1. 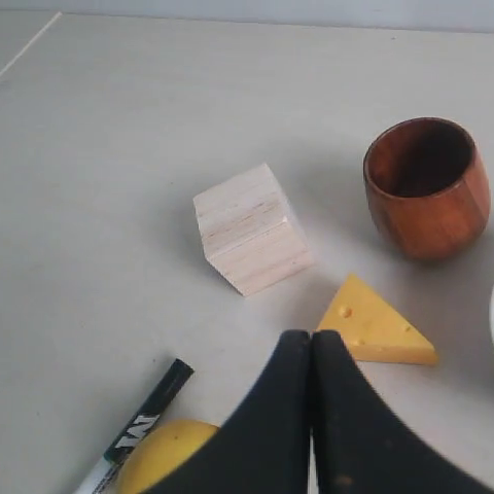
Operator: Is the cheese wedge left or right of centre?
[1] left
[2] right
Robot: [2]
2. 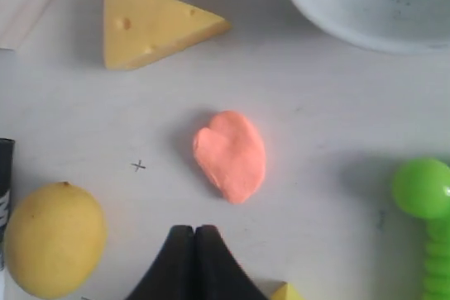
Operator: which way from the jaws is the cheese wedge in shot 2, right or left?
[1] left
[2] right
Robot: [1]
